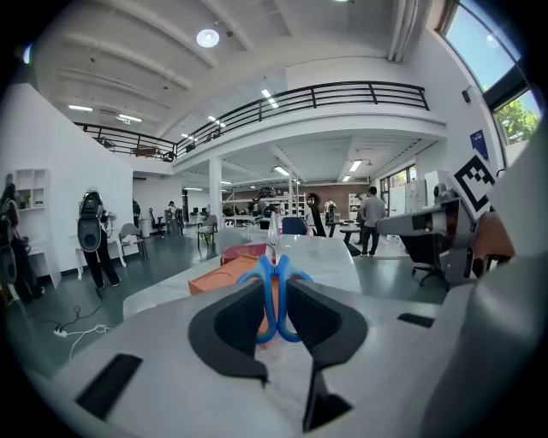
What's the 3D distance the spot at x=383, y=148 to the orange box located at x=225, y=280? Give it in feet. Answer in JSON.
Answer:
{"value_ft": 15.0}
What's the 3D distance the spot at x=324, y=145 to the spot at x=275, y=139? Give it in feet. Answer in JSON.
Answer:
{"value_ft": 5.1}
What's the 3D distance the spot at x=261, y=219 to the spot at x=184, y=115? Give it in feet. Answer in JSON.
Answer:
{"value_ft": 17.5}
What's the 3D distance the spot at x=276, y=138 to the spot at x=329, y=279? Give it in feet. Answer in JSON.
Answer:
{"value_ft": 8.7}
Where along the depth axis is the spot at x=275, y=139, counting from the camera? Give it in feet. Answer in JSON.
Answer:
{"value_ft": 7.8}
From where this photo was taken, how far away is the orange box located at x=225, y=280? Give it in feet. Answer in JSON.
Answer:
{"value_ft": 1.1}
